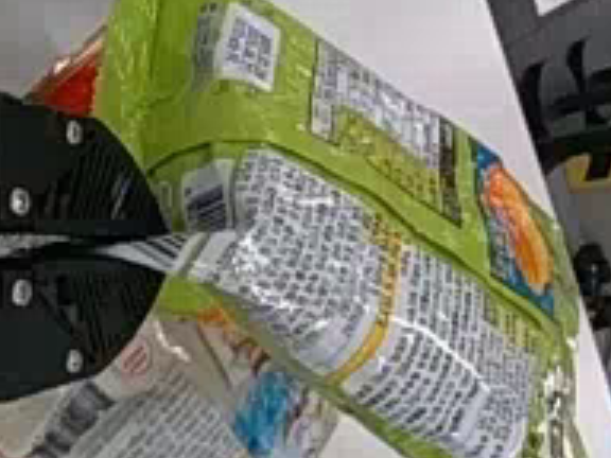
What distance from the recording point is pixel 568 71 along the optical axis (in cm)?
222.4

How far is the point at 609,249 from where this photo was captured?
2.24m

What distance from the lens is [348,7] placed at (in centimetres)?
43.5

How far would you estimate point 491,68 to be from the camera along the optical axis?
554 millimetres

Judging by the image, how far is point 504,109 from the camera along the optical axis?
56.6 centimetres

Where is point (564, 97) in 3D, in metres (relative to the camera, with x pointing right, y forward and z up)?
(0.833, 2.157, 0.425)

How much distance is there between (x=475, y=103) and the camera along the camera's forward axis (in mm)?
534

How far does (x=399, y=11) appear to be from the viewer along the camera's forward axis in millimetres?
472

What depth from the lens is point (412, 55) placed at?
47.9 cm

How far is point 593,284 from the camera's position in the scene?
2152 millimetres
